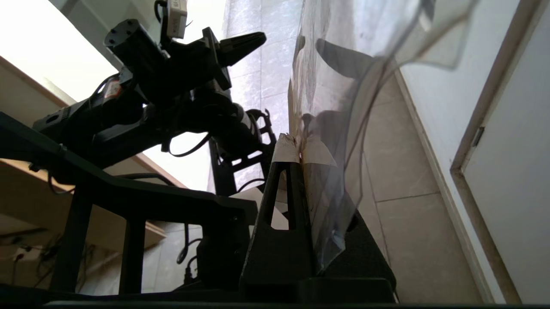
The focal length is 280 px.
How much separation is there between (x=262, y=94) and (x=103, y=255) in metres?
1.38

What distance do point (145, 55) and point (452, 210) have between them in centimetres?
125.8

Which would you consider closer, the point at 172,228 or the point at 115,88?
the point at 115,88

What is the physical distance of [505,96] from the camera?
706 mm

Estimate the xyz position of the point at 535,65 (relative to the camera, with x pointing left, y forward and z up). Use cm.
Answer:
(-53.6, 58.6, 18.9)

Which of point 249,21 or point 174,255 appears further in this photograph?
point 249,21

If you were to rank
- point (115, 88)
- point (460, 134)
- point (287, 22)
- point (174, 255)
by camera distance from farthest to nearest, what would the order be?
point (287, 22) → point (174, 255) → point (460, 134) → point (115, 88)

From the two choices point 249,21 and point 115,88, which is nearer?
point 115,88

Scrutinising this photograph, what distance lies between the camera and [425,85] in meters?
1.20

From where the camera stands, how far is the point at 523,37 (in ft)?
1.98

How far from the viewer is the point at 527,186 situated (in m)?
0.69

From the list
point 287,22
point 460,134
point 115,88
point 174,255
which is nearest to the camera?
point 115,88

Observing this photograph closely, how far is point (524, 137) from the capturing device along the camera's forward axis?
0.66m

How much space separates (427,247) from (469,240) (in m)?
0.16

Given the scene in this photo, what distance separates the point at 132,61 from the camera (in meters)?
0.39

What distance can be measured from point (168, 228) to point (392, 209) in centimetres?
117.1

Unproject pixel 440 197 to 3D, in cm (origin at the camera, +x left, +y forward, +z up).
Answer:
(-72.6, 125.5, -18.9)

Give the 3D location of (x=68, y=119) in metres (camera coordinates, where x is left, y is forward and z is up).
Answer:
(0.329, 0.437, 0.056)

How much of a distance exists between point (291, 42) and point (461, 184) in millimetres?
1565

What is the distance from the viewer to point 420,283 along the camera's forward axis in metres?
1.11

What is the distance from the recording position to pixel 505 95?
70.5cm

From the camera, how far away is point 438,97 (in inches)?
42.59

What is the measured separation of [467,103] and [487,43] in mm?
217
